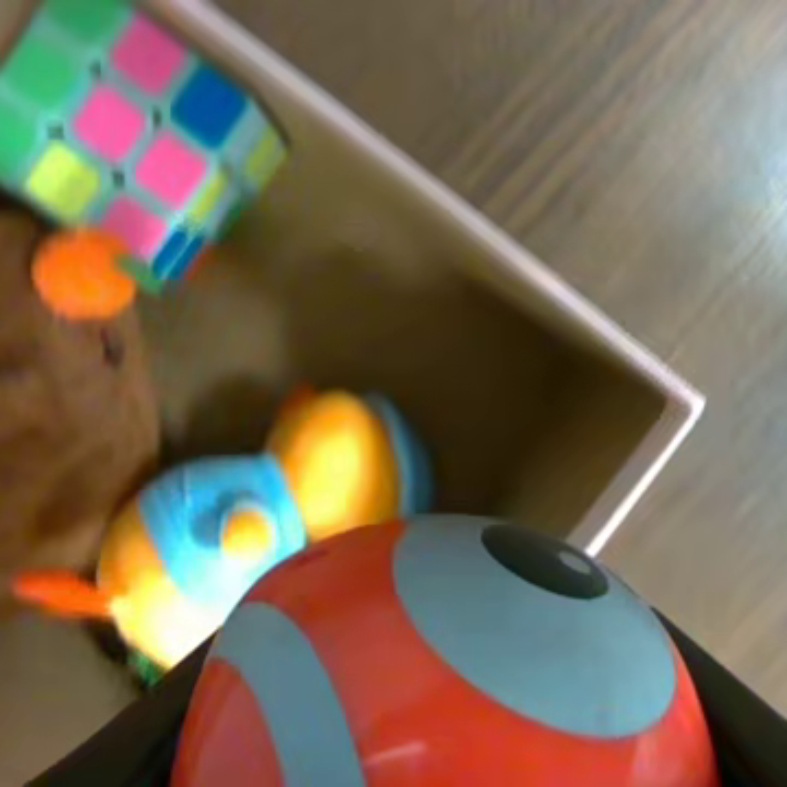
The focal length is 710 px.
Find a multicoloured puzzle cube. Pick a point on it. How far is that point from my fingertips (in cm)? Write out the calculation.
Where the fingertips would meet: at (447, 646), depth: about 9.5 cm
Multicoloured puzzle cube: at (112, 130), depth: about 17.9 cm
Forward = object depth - fingertip depth = 17.9 - 9.5 = 8.4 cm
Right of the fingertips: about -8.6 cm
Down from the fingertips: about -10.1 cm
Total distance = sqrt(forward^2 + right^2 + down^2) = sqrt(8.4^2 + (-8.6)^2 + (-10.1)^2) = 15.7 cm
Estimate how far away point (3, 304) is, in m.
0.167
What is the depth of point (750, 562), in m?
0.274
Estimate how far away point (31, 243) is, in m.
0.174
